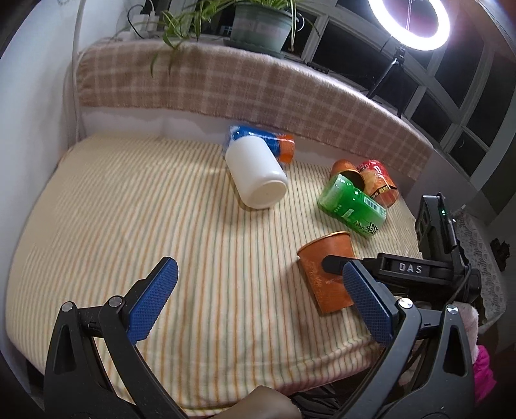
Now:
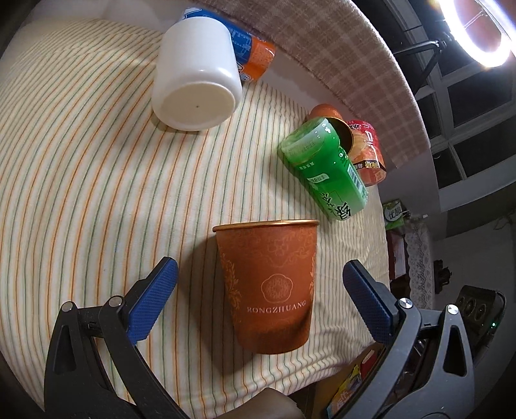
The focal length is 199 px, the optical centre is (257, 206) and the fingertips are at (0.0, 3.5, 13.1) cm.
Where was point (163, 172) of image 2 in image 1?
[258, 233]
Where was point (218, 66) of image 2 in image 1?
[271, 170]
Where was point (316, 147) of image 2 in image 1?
[339, 195]
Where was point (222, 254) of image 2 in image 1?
[306, 261]
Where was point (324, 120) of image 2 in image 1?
[339, 175]
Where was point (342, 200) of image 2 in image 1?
[368, 221]
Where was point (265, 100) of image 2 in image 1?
[299, 173]
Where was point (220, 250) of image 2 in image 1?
[303, 261]
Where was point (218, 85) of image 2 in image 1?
[276, 181]
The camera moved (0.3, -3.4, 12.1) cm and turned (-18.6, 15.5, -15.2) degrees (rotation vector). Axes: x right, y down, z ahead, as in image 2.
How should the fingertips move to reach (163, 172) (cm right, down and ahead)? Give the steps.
Same point in image 1: (258, 233)
Lens distortion: too large to triangulate
Estimated depth ≈ 13.9 cm
Right of the camera ≈ -7.2 cm
Down from the camera ≈ -2.6 cm
Offset = (right, down, depth) − fingertips = (-7.2, -2.6, 13.9) − (0.0, 3.5, 13.1) = (-7.2, -6.1, 0.8) cm
If I closed now, would that point be between the fingertips? no
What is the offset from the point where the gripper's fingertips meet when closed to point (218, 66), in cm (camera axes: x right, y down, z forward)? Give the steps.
Same point in image 1: (271, 170)
Lens distortion: too large to triangulate
Estimated depth ≈ 11.1 cm
Right of the camera ≈ -2.7 cm
Down from the camera ≈ -9.7 cm
Offset = (right, down, depth) − fingertips = (-2.7, -9.7, 11.1) − (0.0, 3.5, 13.1) = (-2.7, -13.2, -2.0) cm
If I closed now, would that point be between the fingertips? no
